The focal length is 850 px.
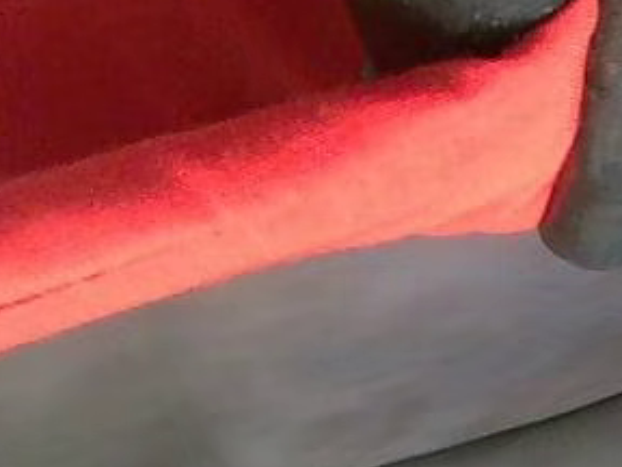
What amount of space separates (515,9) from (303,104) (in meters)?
0.016

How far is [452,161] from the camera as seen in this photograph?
0.207ft

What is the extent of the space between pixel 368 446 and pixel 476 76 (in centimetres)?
76.2

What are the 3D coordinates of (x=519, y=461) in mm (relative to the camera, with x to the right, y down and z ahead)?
(206, 228, 825)

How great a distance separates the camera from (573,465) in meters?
0.817

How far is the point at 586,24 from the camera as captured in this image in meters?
0.059

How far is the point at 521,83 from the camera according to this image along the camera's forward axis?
0.060m

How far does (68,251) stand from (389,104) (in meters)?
0.024

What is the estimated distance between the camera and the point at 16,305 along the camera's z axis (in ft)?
0.212

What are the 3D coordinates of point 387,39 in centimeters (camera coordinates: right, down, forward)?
(0.6, -1.4, 6.3)

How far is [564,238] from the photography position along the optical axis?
3.49 inches

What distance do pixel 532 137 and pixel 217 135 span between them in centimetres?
2.4

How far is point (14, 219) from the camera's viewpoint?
60 millimetres

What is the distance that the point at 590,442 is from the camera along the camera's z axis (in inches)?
32.43

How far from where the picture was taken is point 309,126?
58 millimetres

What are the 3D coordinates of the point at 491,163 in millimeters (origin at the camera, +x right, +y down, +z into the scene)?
(14, -5, 65)
